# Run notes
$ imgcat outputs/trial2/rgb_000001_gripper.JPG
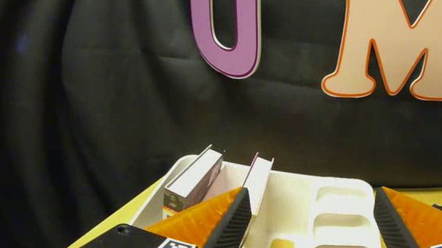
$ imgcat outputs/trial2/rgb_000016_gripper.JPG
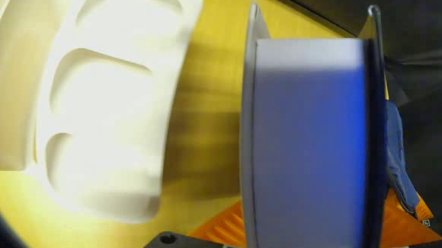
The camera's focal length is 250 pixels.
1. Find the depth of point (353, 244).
71 millimetres.
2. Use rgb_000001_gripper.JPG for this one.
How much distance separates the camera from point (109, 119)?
671 millimetres.
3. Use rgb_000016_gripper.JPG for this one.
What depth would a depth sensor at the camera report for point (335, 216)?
73 millimetres.
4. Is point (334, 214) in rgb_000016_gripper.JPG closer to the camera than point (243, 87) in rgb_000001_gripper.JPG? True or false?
True.
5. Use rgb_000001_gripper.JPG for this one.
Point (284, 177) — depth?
394 millimetres.
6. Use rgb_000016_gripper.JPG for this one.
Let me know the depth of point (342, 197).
72 millimetres.
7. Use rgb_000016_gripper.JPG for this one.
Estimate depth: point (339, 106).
72 millimetres.
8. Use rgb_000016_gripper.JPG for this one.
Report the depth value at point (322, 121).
74 millimetres.
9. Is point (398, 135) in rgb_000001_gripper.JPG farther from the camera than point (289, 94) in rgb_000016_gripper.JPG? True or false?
True.
